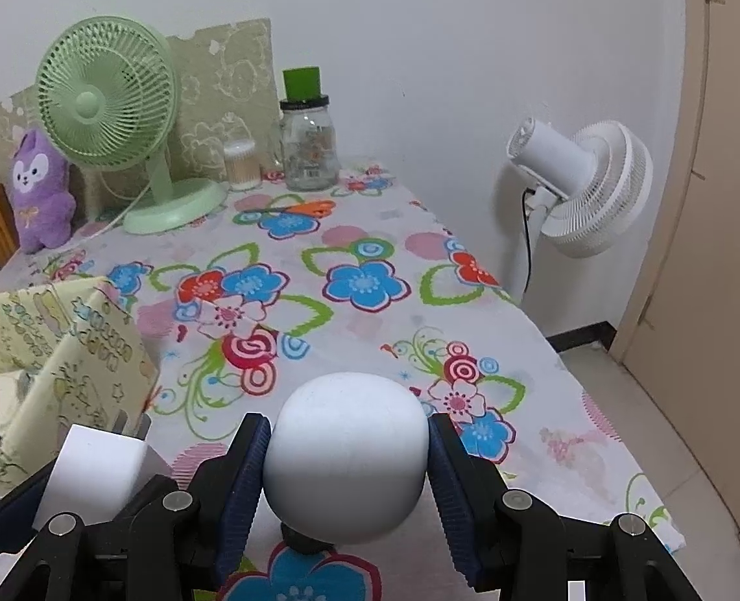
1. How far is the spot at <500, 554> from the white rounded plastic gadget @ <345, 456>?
0.050 meters
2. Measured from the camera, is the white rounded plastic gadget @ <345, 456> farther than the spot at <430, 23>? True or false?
False
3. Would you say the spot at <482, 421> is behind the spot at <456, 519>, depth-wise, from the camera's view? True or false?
True
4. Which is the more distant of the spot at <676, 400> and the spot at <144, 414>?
The spot at <676, 400> is further away.
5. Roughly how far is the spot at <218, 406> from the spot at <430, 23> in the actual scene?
About 0.700 meters, straight-line.
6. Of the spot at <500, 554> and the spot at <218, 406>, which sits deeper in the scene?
That would be the spot at <218, 406>.
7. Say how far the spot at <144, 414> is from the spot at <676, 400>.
1.382 meters
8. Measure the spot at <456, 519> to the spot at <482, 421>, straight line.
About 0.180 meters, straight-line.
